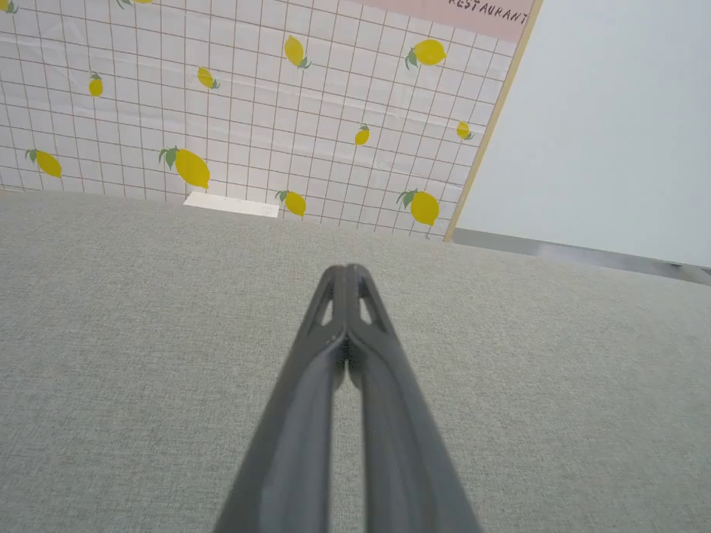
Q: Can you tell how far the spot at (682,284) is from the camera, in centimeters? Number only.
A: 55.6
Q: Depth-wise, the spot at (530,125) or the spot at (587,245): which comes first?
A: spot at (530,125)
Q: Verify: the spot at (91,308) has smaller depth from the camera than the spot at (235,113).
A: Yes.
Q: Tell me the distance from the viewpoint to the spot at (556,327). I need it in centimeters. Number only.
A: 36.0
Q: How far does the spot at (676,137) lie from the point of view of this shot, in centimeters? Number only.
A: 108.4
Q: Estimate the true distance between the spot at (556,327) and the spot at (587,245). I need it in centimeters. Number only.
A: 110.1
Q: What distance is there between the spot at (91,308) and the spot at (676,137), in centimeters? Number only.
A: 145.1
